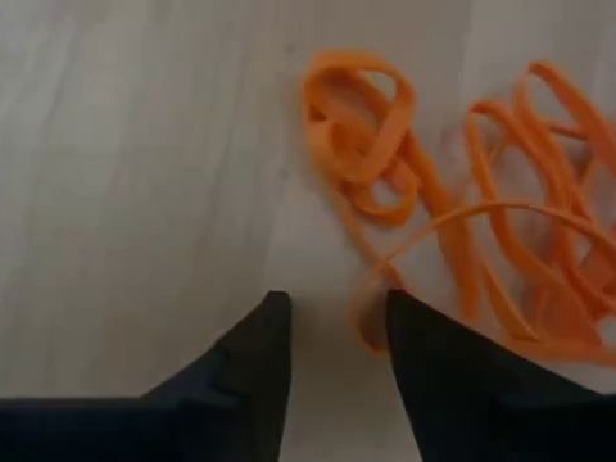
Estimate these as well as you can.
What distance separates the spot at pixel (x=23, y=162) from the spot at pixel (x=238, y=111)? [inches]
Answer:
Roughly 2.2 inches.
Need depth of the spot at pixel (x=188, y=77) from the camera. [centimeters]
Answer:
Roughly 11.2 centimeters.
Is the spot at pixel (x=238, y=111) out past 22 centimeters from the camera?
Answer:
No.
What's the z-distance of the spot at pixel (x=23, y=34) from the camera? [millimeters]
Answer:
Roughly 108 millimeters.
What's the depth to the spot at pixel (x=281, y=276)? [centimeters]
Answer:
Roughly 10.7 centimeters.
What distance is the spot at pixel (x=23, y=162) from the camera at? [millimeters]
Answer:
Roughly 104 millimeters.
